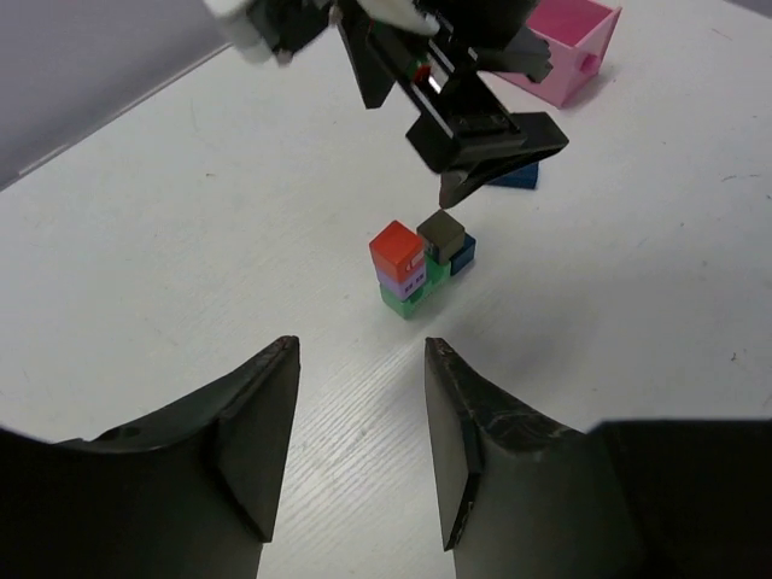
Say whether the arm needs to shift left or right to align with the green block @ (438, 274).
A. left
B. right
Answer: B
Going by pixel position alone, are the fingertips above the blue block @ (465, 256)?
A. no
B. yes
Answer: A
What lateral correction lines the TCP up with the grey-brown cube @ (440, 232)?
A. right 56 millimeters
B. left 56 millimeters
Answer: A
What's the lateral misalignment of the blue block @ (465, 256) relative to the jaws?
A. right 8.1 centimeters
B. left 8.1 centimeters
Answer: A
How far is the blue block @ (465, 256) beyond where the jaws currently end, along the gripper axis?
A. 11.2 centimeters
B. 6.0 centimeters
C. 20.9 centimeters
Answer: C
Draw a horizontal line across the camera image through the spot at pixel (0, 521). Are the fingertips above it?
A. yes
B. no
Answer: A
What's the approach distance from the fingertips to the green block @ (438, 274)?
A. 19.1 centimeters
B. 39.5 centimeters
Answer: A
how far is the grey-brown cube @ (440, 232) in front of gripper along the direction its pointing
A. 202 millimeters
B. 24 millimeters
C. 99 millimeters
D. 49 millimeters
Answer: A
